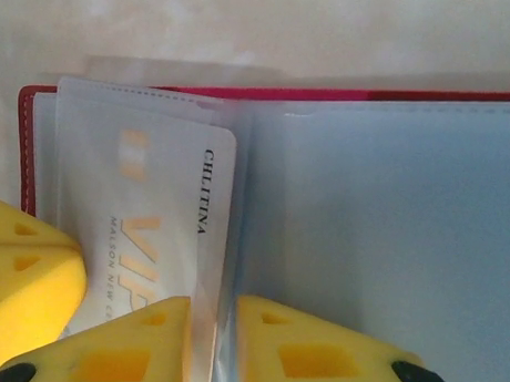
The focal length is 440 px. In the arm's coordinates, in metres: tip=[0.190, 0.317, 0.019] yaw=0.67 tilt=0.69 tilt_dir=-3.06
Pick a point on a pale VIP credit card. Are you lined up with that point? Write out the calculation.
Pale VIP credit card: pixel (144, 178)
Spot straight below the gripper: (219, 315)
Error right in the image ≈ -0.020 m
Error up in the image ≈ 0.028 m
Image right, in the arm's axes = (cos(yaw), sin(yaw)) = (cos(0.67), sin(0.67)) = (0.784, 0.621)
Image up, in the arm's axes = (-sin(yaw), cos(yaw)) = (-0.621, 0.784)
Move = error right × image right + error up × image up = -0.020 × (0.784, 0.621) + 0.028 × (-0.621, 0.784) = (-0.033, 0.010) m
Goal = tip + move = (0.190, 0.317) + (-0.033, 0.010) = (0.157, 0.327) m
Distance to move = √((-0.033)² + 0.010²) = 0.034 m
Lined up (within 0.02 m)? 0.034 ≥ 0.02, so no
